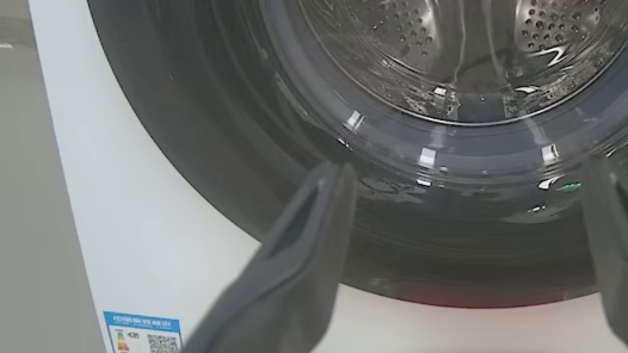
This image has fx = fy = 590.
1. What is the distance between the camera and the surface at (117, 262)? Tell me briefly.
I'd say 54.0 centimetres.
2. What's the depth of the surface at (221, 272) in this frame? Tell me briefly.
Around 52.4 centimetres.
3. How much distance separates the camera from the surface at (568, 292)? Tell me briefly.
Roughly 41.8 centimetres from the viewpoint.
